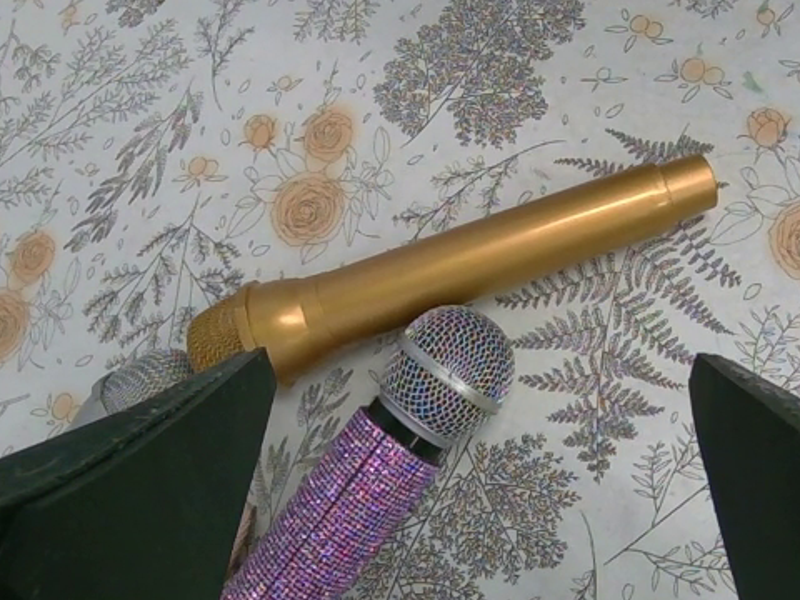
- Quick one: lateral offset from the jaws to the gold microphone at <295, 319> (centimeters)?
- 7.8 centimeters to the left
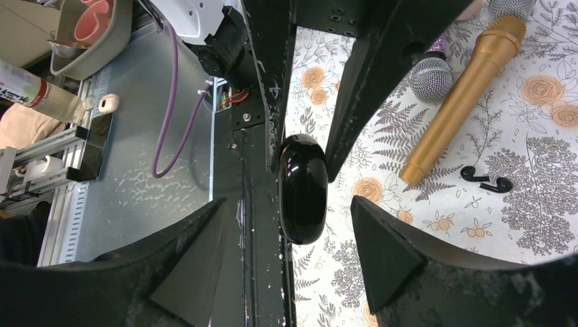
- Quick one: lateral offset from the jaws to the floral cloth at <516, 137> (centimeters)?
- 26.5 centimeters to the right
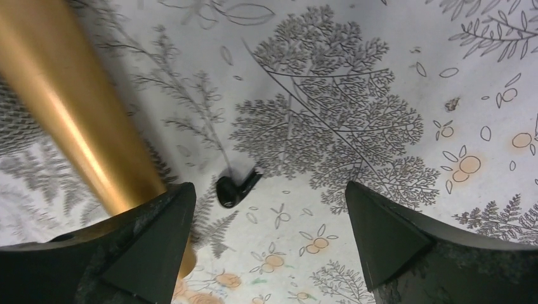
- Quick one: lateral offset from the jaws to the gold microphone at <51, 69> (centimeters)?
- 8.6 centimeters to the left
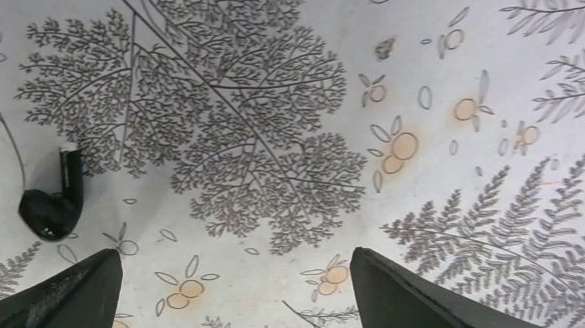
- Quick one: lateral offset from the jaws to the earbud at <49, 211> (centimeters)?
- 5.8 centimeters to the left
